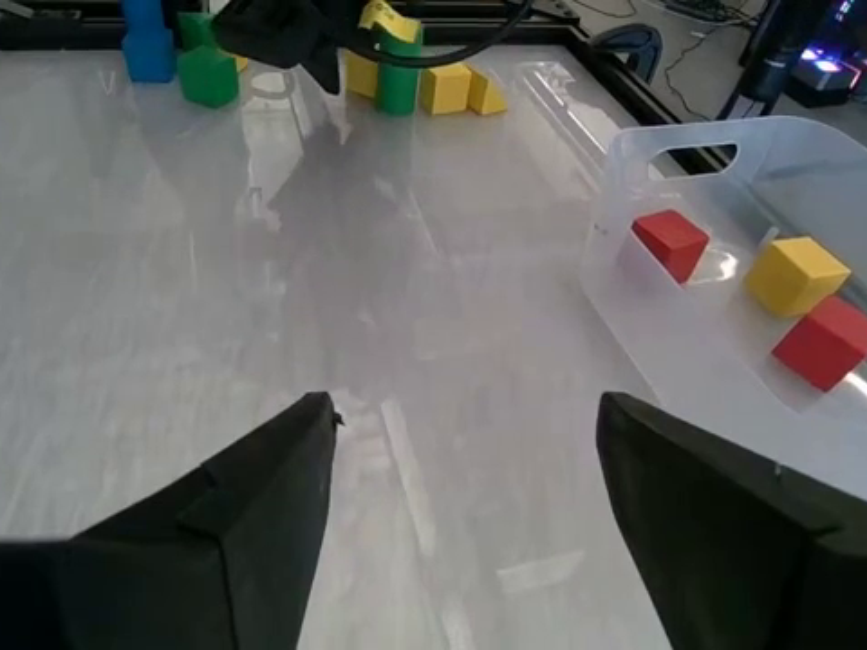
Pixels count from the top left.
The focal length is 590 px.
(1) To widen the gap between the red block near x=829, y=342 and the yellow cube near x=356, y=73 by moving only the red block near x=829, y=342, should it be shoved right or left in the image?
Solution: right
(2) If I drag the yellow block near x=797, y=273 straight away from the green cylinder near x=396, y=100, which way does it move in the image, right or left?
Solution: right
(3) Suppose the lens faces south horizontally: is the red block near x=829, y=342 more to the east or west of the image centre?
Solution: west
(4) In this photo, which edge of the yellow block near x=797, y=273 faces toward the yellow cube near x=356, y=73: left or right?
Solution: left
(5) If a radar at the camera scanned the scene, which of the yellow cube near x=356, y=73 or the yellow block near x=797, y=273 would give the shorter echo delay?
Solution: the yellow block
